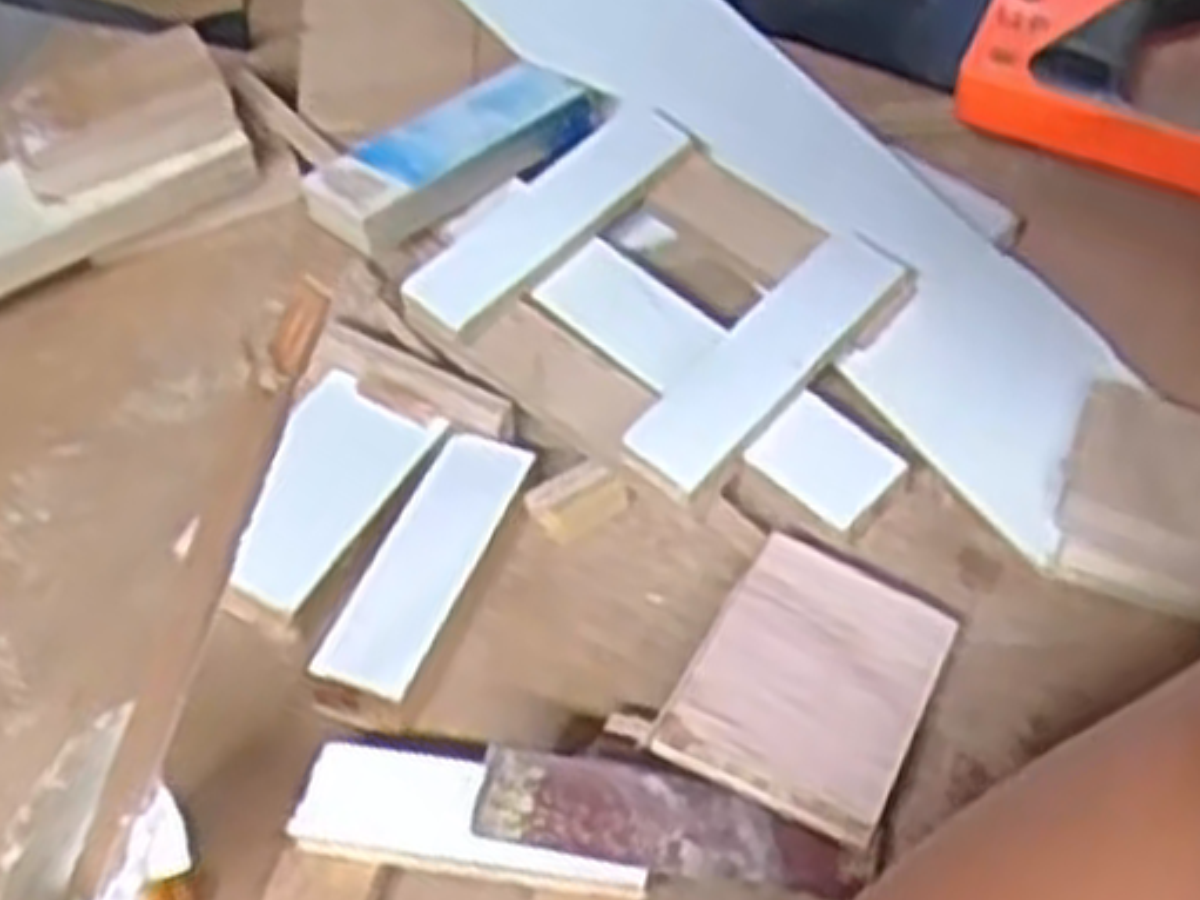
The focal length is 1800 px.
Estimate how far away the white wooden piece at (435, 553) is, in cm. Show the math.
Edges: (497, 441), (347, 690)
True span ~ 8.3 cm
Apparent span = sqrt((497 - 347)**2 + (690 - 441)**2) = 291 px
Depth = focal length * true span / apparent span = 1800 * 8.3 / 291 = 51.3 cm
